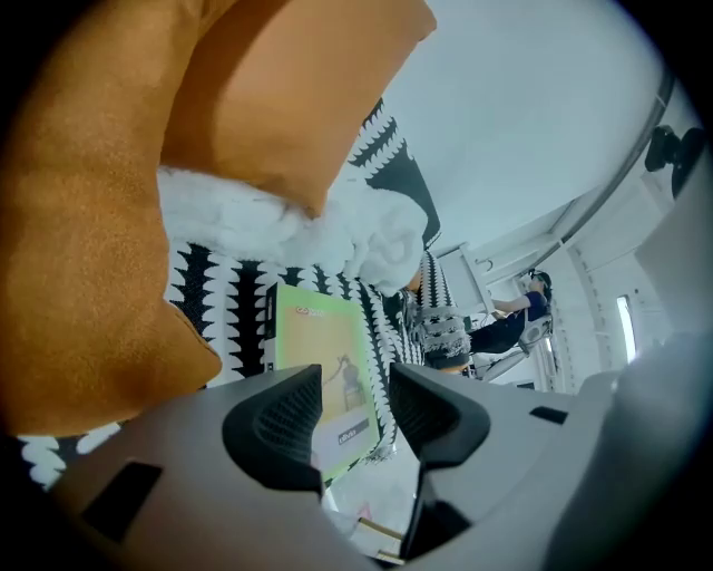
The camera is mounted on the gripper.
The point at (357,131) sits 163 mm from the camera.
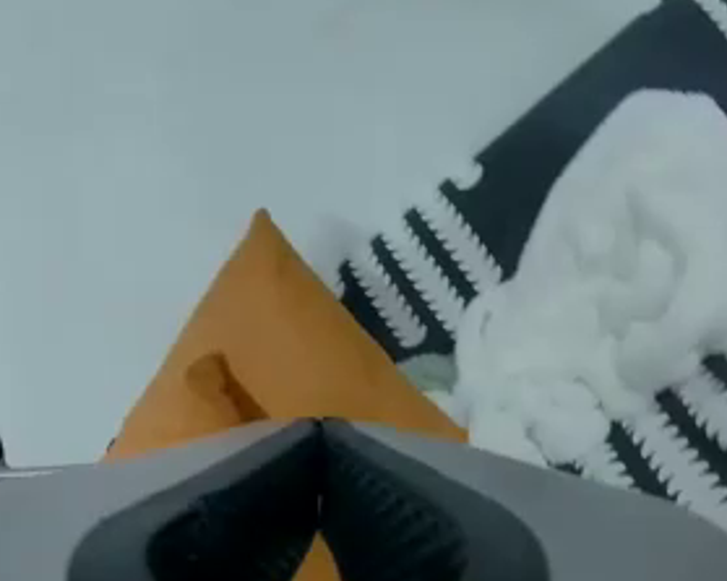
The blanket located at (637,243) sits 415 mm from the camera.
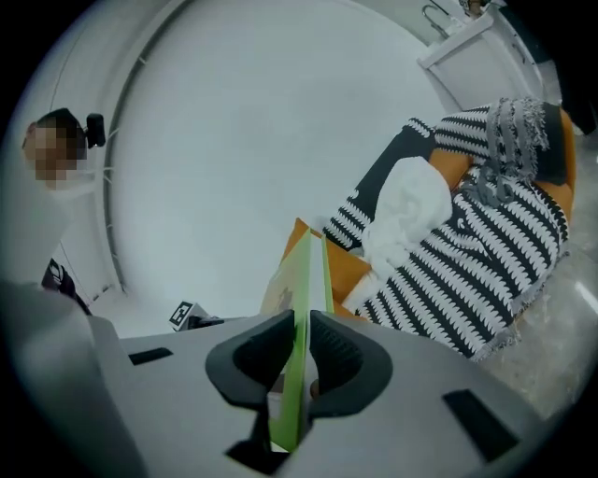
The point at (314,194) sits 718 mm from the camera.
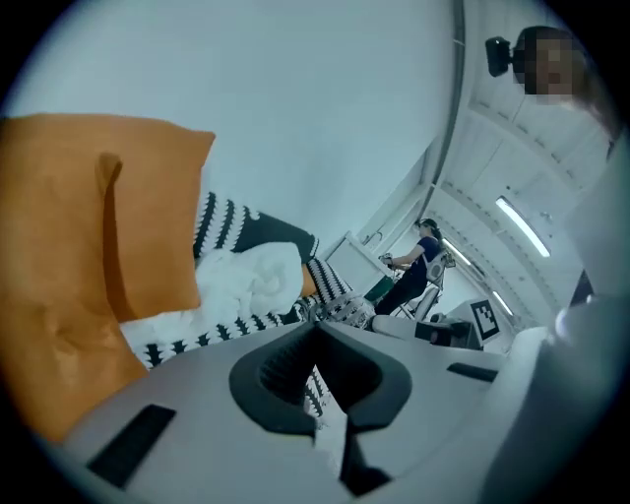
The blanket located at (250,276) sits 526 mm from the camera.
